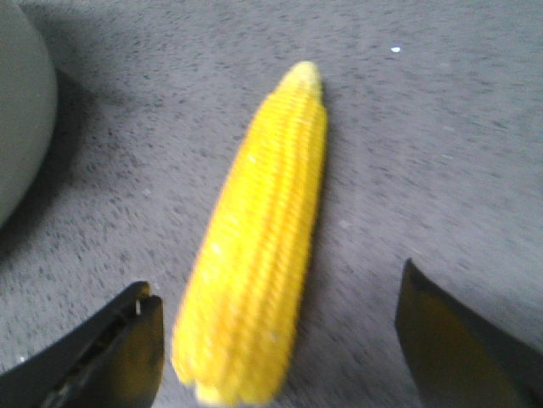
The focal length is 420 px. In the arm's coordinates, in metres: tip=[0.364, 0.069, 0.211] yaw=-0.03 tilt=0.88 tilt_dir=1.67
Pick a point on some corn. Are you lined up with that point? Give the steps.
Corn: at (234, 331)
Going straight down, the gripper lands at: (313, 360)
Gap right in the image ≈ -0.027 m
Gap up in the image ≈ 0.006 m
Image right, in the arm's axes = (cos(yaw), sin(yaw)) = (cos(-0.03), sin(-0.03)) = (1.000, -0.030)
Image up, in the arm's axes = (-sin(yaw), cos(yaw)) = (0.030, 1.000)
Move = gap right × image right + gap up × image up = -0.027 × (1.000, -0.030) + 0.006 × (0.030, 1.000) = (-0.027, 0.007) m
Goal = tip + move = (0.364, 0.069) + (-0.027, 0.007) = (0.337, 0.076) m
Length of the move = √((-0.027)² + 0.007²) = 0.028 m
Lined up (within 0.02 m)? 0.028 ≥ 0.02, so no
